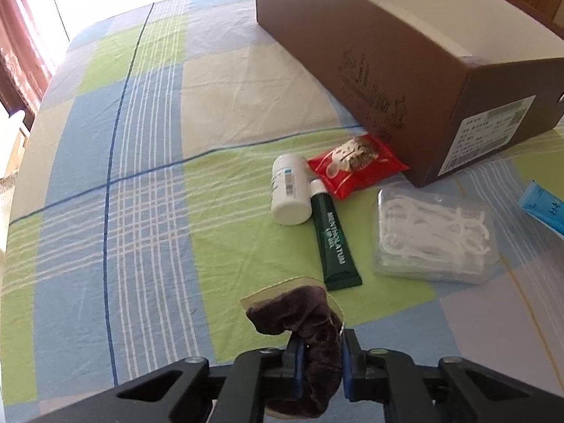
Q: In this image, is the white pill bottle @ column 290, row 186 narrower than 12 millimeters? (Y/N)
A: N.
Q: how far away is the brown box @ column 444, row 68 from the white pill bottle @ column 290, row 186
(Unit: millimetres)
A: 127
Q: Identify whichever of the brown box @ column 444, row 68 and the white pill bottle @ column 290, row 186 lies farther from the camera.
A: white pill bottle
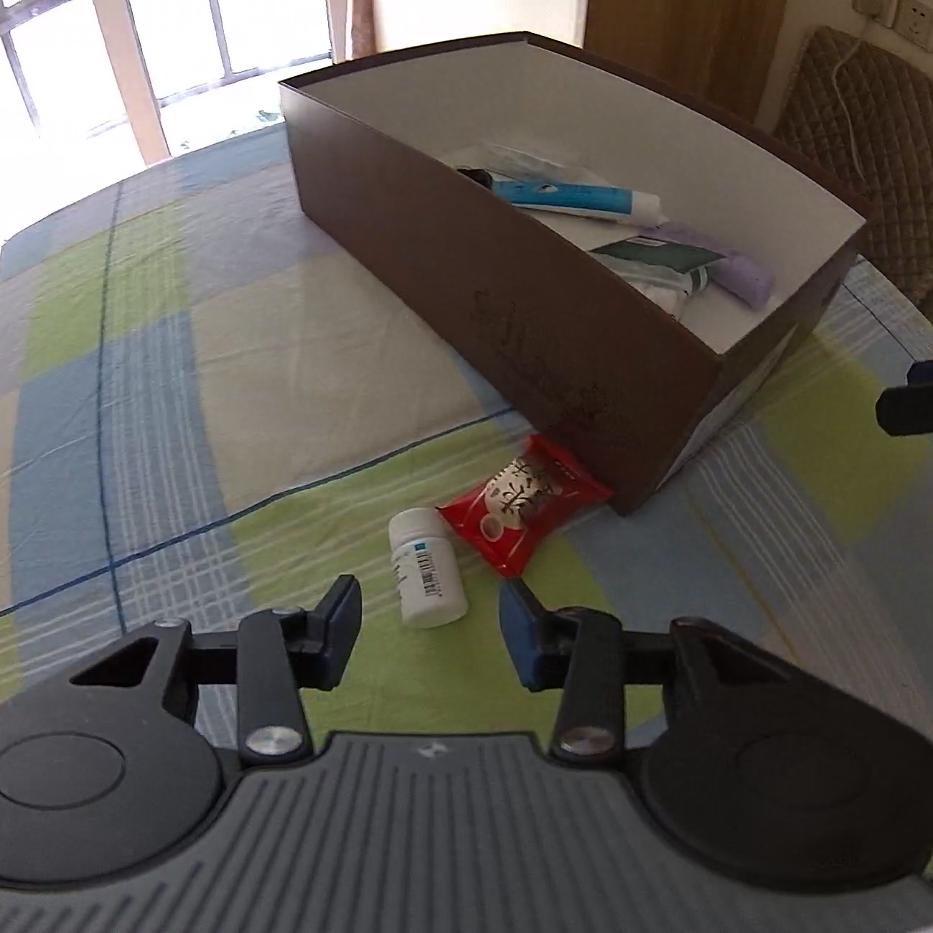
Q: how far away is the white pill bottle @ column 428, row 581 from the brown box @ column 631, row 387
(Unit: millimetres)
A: 112
